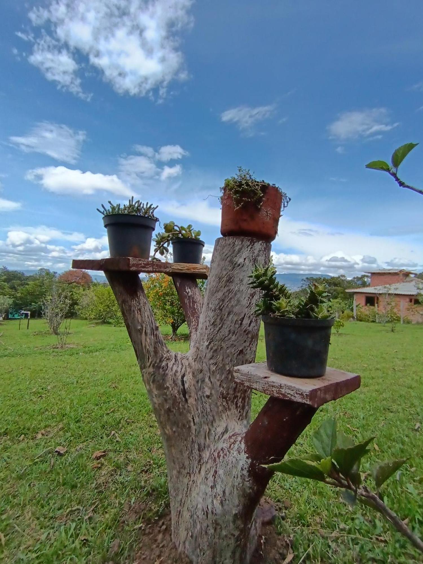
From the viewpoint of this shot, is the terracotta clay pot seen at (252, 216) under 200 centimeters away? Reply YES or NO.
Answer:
YES.
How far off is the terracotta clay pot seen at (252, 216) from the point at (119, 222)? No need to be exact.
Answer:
About 43 centimeters.
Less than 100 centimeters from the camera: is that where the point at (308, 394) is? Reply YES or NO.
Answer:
YES.
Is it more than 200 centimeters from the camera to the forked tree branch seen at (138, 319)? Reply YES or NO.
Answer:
NO.
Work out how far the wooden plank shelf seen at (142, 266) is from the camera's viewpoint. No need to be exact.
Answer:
About 111 centimeters.
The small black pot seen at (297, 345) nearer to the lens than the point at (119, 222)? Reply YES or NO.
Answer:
YES.
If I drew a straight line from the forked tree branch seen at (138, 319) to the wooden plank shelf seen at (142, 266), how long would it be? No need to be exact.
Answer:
About 17 centimeters.
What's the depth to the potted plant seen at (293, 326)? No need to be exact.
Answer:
About 82 centimeters.
